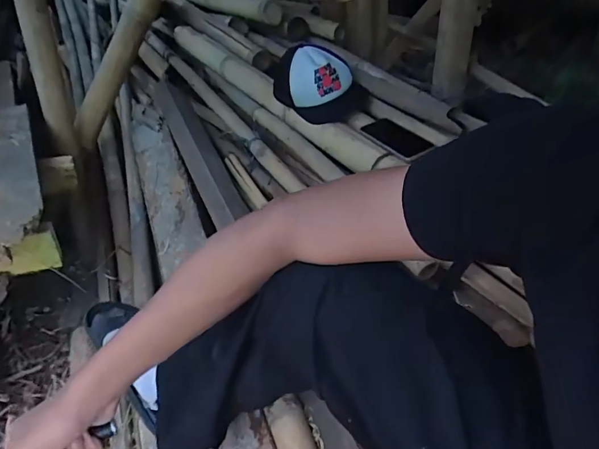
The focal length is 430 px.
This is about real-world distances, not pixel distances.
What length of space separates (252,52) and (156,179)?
516mm

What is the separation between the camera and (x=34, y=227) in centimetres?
66.7

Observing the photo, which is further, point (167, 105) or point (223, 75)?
point (223, 75)

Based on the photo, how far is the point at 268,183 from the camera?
1.040 metres

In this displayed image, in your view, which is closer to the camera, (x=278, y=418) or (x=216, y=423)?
(x=216, y=423)

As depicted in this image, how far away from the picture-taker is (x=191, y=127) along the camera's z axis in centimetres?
112.7

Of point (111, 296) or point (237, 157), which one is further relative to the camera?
point (237, 157)

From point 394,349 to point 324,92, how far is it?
0.741 m

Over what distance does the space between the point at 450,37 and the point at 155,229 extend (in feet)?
2.604

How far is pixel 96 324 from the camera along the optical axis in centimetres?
69.4

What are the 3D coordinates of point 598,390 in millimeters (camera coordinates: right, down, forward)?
(152, 85, 219)

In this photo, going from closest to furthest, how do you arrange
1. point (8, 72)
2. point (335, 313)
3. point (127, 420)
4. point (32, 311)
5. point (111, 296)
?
point (335, 313) → point (127, 420) → point (111, 296) → point (32, 311) → point (8, 72)

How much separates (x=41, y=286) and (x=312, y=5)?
1.051 m

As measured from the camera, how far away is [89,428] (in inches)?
16.30

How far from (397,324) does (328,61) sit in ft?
2.537

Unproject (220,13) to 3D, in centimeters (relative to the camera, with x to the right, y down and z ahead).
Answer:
(-26.6, -70.7, 144.2)

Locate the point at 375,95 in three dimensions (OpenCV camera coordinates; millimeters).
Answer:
(176, -297, 989)

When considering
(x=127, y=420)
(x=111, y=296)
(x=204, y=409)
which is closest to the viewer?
(x=204, y=409)

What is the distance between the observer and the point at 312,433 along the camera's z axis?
1.954ft

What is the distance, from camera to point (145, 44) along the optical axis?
1692 millimetres

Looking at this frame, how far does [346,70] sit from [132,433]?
83.6cm

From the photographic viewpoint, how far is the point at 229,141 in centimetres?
114.6

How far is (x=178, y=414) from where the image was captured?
1.674 ft
